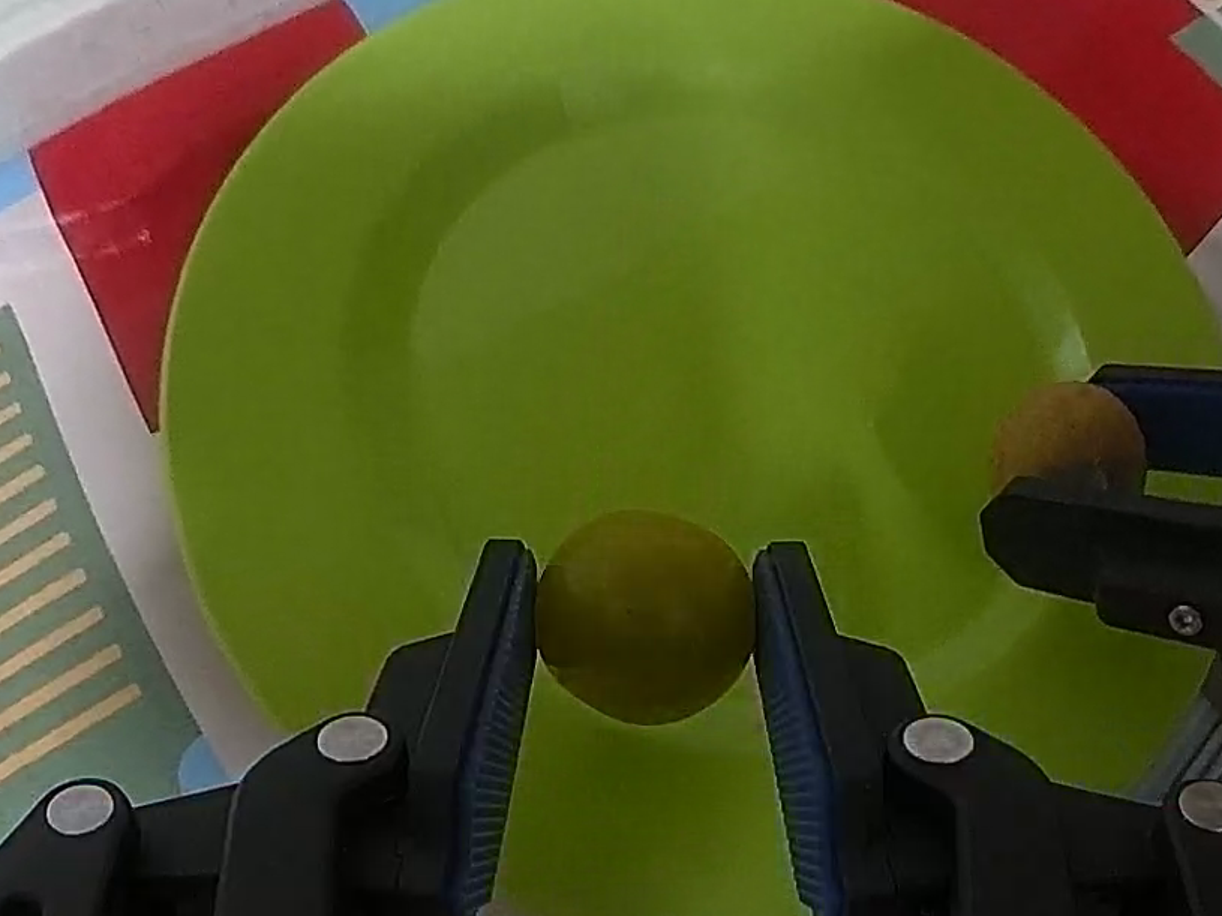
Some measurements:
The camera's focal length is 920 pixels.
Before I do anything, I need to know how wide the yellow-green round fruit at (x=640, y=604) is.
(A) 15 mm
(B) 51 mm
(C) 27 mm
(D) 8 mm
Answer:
(C)
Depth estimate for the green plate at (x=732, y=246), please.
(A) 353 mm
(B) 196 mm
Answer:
(B)
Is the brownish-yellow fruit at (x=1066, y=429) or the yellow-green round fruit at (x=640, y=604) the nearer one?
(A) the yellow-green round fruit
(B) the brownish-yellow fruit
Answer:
(A)
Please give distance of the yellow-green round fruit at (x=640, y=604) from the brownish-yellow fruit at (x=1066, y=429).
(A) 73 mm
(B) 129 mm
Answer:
(A)
